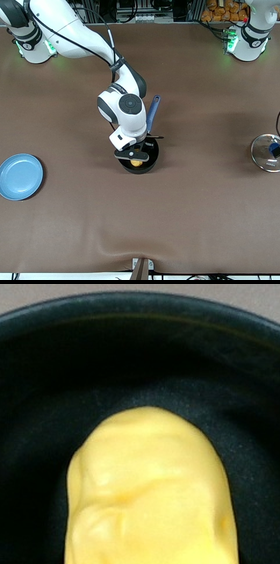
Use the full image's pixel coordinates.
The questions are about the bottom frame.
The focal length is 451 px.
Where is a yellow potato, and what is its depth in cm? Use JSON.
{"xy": [149, 549], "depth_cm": 11.5}
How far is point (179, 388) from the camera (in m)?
0.181
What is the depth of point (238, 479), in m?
0.183
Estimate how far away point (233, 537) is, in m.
0.125
